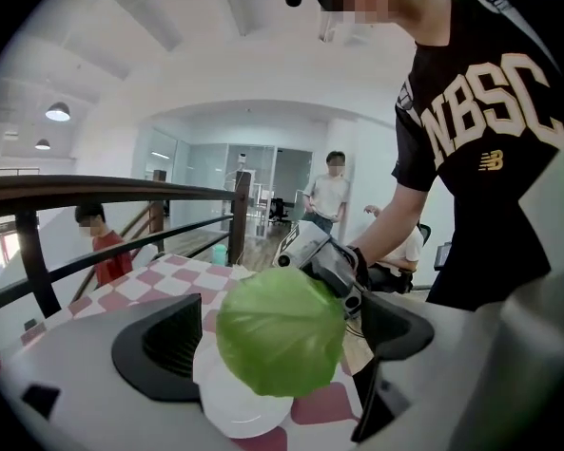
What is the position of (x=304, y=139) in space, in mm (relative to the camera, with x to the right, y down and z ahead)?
(587, -2259, 3381)

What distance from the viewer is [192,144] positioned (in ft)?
12.184

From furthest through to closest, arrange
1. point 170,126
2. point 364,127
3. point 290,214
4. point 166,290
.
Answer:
point 290,214 → point 170,126 → point 364,127 → point 166,290

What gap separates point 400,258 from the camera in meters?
1.007

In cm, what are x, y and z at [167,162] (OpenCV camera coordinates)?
(-332.9, -183.8, 335.6)

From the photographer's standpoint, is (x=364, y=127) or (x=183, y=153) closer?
(x=364, y=127)

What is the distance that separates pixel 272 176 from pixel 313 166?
1.150 meters

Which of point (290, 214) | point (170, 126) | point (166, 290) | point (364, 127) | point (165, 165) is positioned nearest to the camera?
point (166, 290)

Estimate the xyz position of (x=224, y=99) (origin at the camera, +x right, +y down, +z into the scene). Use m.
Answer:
(-0.775, -1.711, 1.494)

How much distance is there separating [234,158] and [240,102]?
2.414 metres

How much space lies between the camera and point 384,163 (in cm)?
150.2

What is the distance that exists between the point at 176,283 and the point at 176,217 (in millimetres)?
4546

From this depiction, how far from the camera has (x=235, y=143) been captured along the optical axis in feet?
11.835

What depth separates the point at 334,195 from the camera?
5.487 ft

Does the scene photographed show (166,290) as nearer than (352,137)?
Yes

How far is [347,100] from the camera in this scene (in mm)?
1353

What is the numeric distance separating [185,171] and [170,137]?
1.167 m

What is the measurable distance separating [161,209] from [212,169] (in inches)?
90.69

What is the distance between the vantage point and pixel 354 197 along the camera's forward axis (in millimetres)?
1619

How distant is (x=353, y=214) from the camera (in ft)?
5.410

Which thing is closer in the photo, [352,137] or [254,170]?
[352,137]

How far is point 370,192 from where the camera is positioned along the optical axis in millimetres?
1582

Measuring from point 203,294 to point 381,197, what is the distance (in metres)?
1.995
